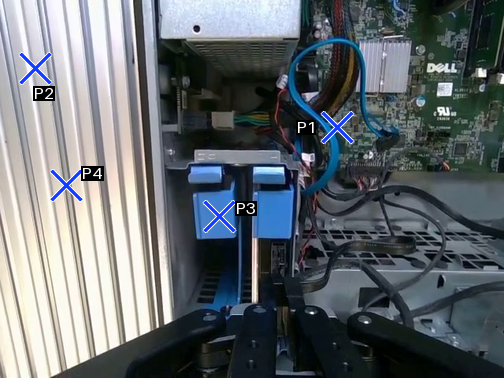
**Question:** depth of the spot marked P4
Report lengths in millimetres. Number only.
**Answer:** 334

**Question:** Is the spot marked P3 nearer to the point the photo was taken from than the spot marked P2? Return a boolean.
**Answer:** true

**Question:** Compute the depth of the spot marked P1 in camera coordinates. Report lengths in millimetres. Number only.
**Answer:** 285

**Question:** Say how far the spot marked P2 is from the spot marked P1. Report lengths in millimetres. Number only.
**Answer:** 300

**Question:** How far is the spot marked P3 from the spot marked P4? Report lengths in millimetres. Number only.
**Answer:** 248

